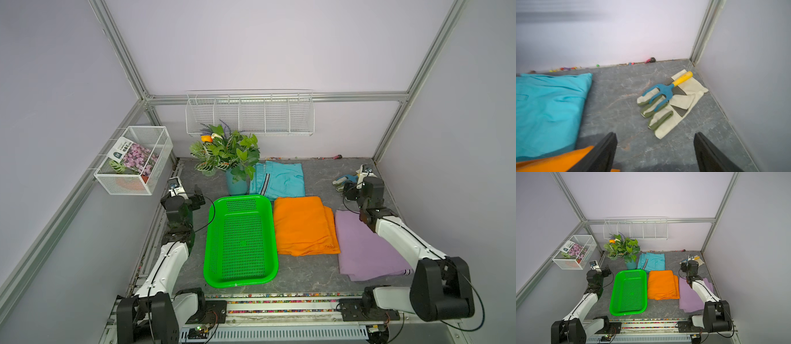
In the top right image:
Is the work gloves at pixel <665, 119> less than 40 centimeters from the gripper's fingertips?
yep
